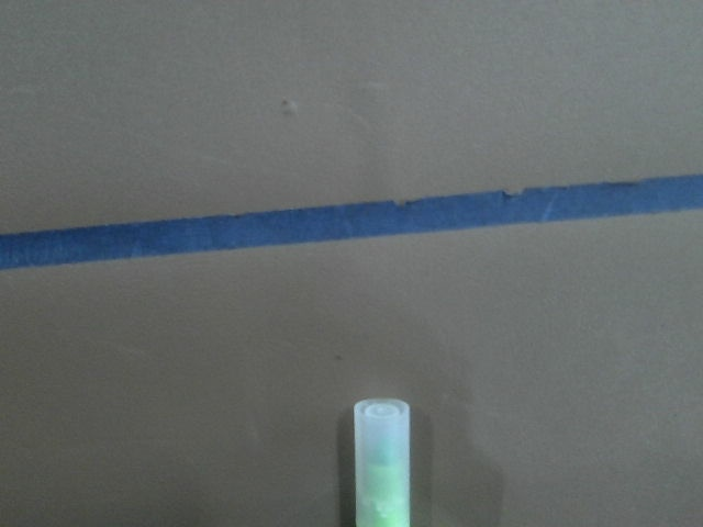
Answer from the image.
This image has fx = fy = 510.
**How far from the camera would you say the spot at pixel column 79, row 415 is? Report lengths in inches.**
5.9 inches

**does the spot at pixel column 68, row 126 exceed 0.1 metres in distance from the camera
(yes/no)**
Yes

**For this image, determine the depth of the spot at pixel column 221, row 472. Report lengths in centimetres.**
15.3 centimetres

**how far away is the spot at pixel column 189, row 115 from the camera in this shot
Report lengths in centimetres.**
14.2 centimetres

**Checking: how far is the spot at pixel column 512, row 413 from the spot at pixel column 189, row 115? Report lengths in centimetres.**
12.7 centimetres

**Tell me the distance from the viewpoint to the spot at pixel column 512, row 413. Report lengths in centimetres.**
15.3 centimetres

